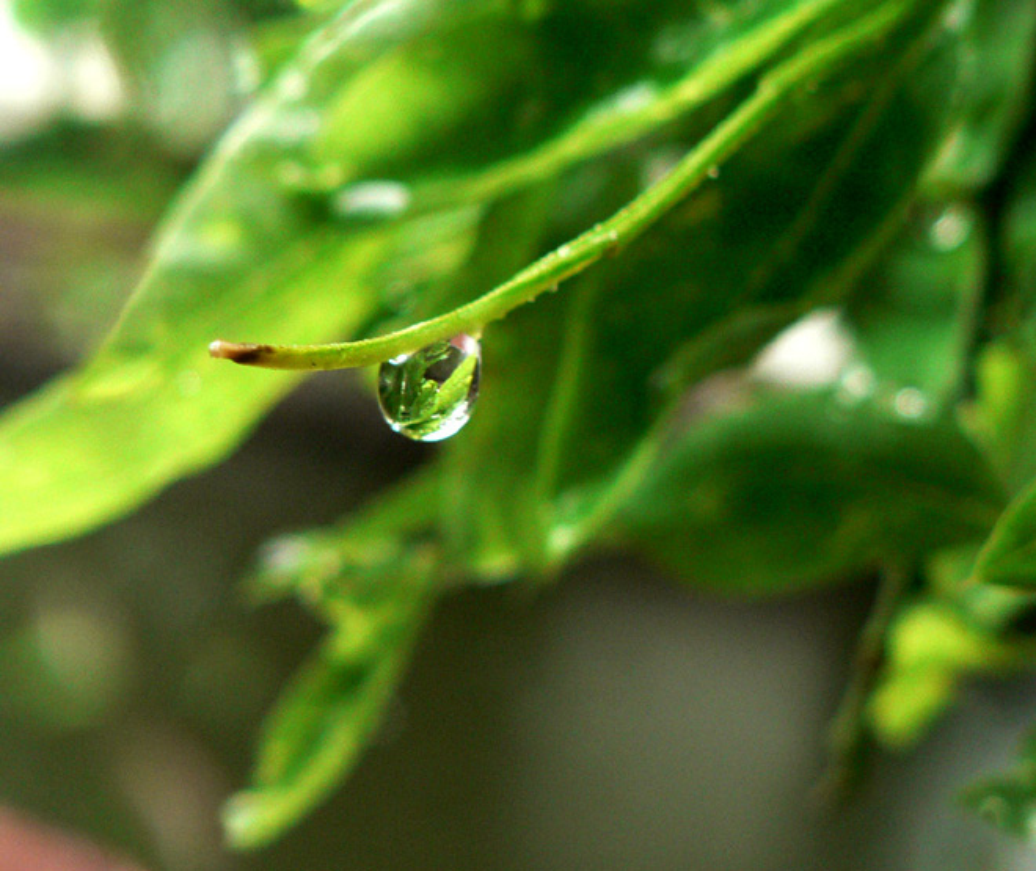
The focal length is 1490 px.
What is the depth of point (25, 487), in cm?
6.3
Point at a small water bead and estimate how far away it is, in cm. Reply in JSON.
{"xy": [430, 388], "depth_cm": 5.1}
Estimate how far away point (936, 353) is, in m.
0.081
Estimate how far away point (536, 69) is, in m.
0.060
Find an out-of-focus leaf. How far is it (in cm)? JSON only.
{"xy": [807, 491], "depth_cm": 7.3}
